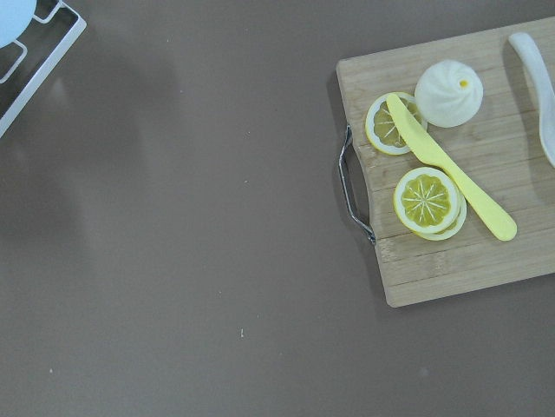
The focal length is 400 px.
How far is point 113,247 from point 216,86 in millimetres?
187

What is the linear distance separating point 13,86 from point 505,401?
561mm

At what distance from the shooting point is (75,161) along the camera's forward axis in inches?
15.56

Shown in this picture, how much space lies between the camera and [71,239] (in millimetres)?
390

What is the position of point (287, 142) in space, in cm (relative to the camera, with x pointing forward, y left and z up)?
(39.8, -0.9, 6.7)

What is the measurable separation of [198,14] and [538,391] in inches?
19.42

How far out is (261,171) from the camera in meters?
0.40

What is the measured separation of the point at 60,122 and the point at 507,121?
436 mm

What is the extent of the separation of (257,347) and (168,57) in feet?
0.97

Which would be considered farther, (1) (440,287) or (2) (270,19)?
(2) (270,19)

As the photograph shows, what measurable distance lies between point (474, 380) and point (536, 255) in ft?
0.43

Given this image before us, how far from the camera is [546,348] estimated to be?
15.03 inches

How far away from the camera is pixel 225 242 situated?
39.0 cm

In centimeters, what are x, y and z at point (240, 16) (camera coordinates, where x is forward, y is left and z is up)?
(40.5, 3.7, 19.5)

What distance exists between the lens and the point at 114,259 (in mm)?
389

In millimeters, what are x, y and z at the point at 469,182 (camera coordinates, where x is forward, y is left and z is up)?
(373, -177, 27)

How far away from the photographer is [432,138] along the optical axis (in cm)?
38.4

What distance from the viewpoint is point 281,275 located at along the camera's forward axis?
387mm

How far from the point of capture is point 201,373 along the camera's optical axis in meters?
0.38

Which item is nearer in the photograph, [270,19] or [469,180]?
[469,180]
